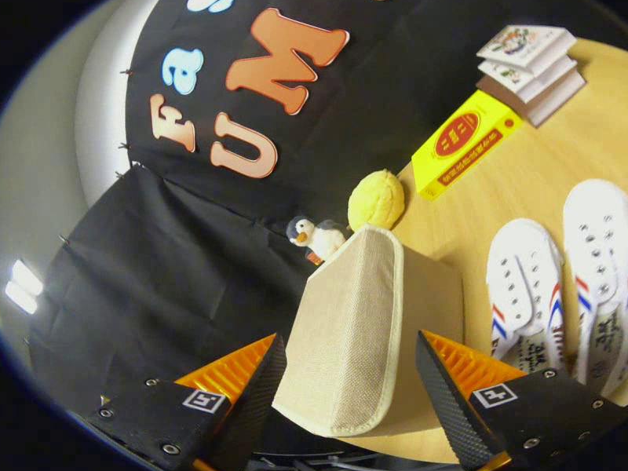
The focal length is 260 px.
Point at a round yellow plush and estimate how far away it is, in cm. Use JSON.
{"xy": [379, 195], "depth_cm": 48.2}
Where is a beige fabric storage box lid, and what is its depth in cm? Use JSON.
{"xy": [382, 293], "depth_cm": 19.9}
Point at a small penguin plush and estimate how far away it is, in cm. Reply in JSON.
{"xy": [323, 236], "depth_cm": 67.8}
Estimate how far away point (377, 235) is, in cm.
23.9
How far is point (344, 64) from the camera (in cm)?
53.1
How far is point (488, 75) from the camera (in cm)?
36.8
